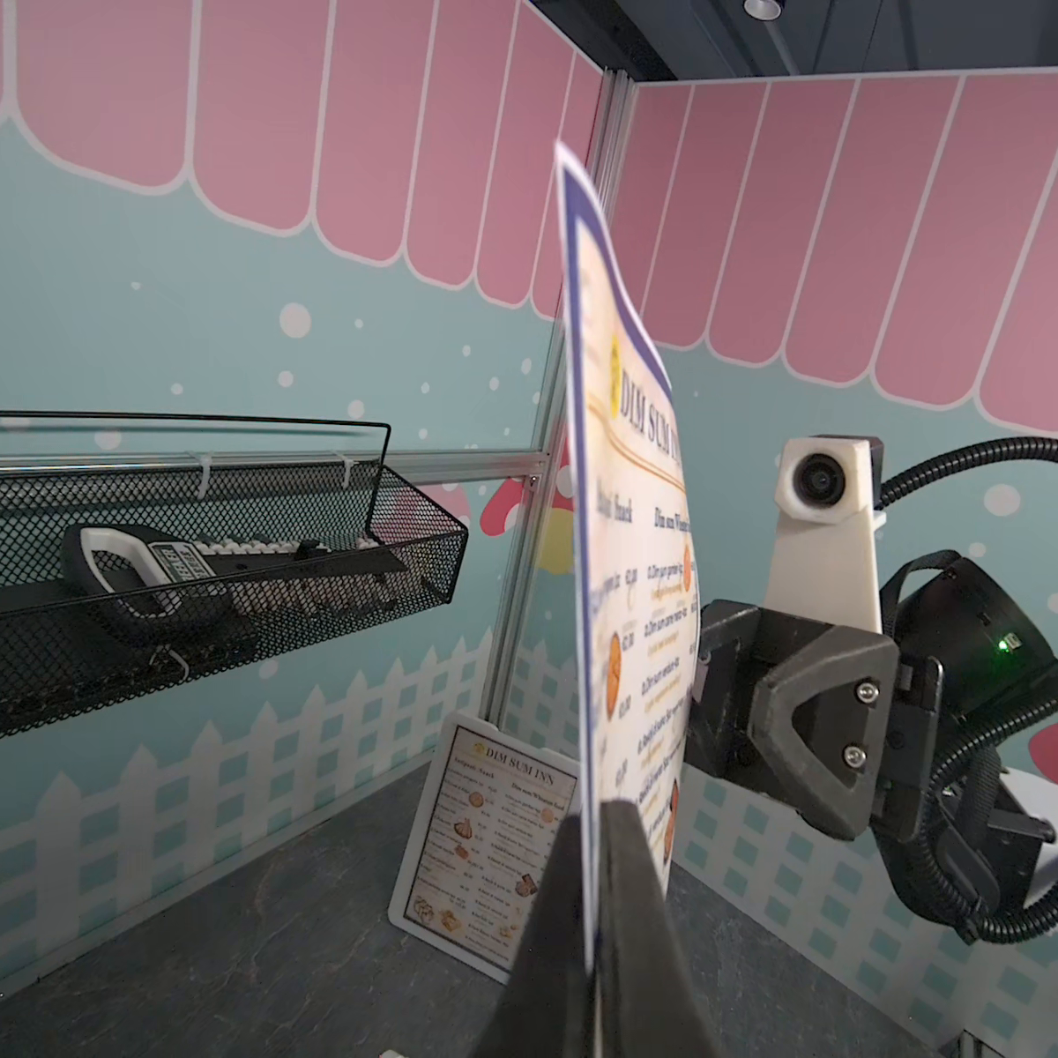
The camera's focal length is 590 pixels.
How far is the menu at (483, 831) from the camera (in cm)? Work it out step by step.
Actual size ≈ 21.4 cm
Edges: (441, 947), (516, 743)
Size in pixels = √((516 − 441)² + (947 − 743)²) = 217 px
Depth = focal length × actual size / size in pixels = 590 × 21.4 / 217 = 58.2 cm
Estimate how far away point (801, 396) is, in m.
0.72
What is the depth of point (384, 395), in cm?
68.2
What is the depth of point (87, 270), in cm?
43.6
